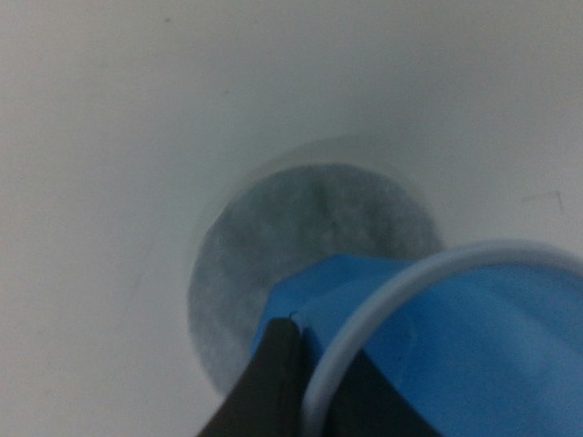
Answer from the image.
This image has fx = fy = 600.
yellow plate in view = no
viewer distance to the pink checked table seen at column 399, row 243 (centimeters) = no pink checked table visible
the point at column 162, row 255 distance from viewpoint (centimeters) = 19.9
camera-to-mat seen at column 288, row 243 distance (centimeters) = 20.3
the point at column 478, row 153 z distance from camera (centimeters) = 21.4
